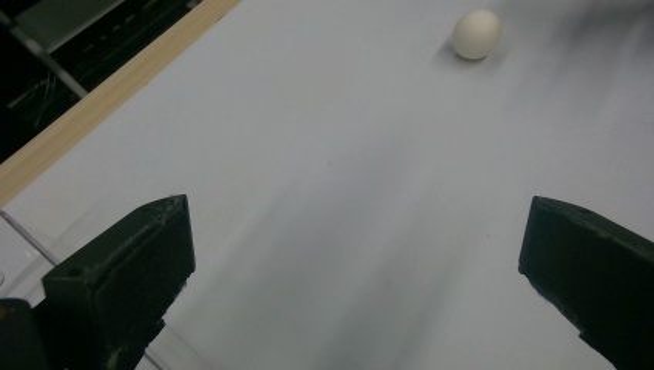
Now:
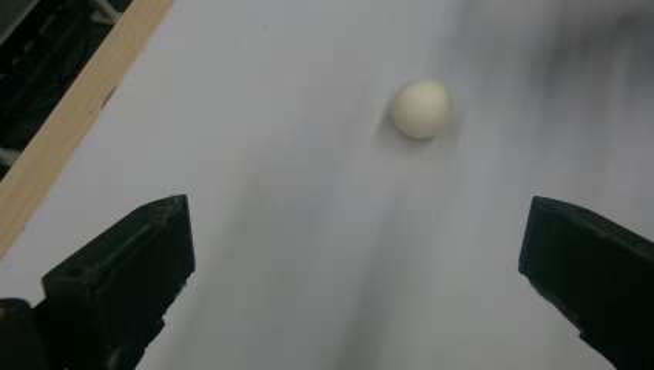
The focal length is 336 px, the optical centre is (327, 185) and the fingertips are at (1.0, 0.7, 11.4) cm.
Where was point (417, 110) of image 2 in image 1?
[472, 33]
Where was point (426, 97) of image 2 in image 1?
[480, 23]
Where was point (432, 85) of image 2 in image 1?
[486, 14]
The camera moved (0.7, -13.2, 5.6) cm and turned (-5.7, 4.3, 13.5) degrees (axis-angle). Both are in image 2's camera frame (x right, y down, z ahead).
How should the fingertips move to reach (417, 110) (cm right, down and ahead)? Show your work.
Same point in image 1: (472, 33)
Lens distortion: small
Without the rotation = (472, 33) rotated by (5.7, -4.3, -13.5) degrees = (406, -33)
Shift in y = -33 - 110 = -143 px
Pixels from centre = -33 - 185 = -218 px
Depth = (focal length * move down - pixels from centre * move ahead) / shift = (336 * (-13.2) - (-218) * 5.6) / (-143) = (-4435.2 - (-1220.8)) / (-143) = -3214.4 / (-143) = 22.5 cm
Right of the camera = (x - centre x) * depth / focal length = (417 - 327) * 22.5 / 336 = 6.0 cm
Down from the camera = (y - centre y) * depth / focal length = (110 - 185) * 22.5 / 336 = -5.0 cm
Offset = (right, down, depth) - fingertips = (6.0, -5.0, 22.5) - (1.0, 0.7, 11.4) = (5.0, -5.7, 11.1) cm
Between the fingers? no
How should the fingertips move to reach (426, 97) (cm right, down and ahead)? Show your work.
Same point in image 1: (480, 23)
Lens distortion: small
Without the rotation = (480, 23) rotated by (5.7, -4.3, -13.5) degrees = (412, -45)
Shift in y = -45 - 97 = -142 px
Pixels from centre = -45 - 185 = -230 px
Depth = (focal length * move down - pixels from centre * move ahead) / shift = (336 * (-13.2) - (-230) * 5.6) / (-142) = (-4435.2 - (-1288)) / (-142) = -3147.2 / (-142) = 22.2 cm
Right of the camera = (x - centre x) * depth / focal length = (426 - 327) * 22.2 / 336 = 6.5 cm
Down from the camera = (y - centre y) * depth / focal length = (97 - 185) * 22.2 / 336 = -5.8 cm
Offset = (right, down, depth) - fingertips = (6.5, -5.8, 22.2) - (1.0, 0.7, 11.4) = (5.5, -6.5, 10.8) cm
Between the fingers? no
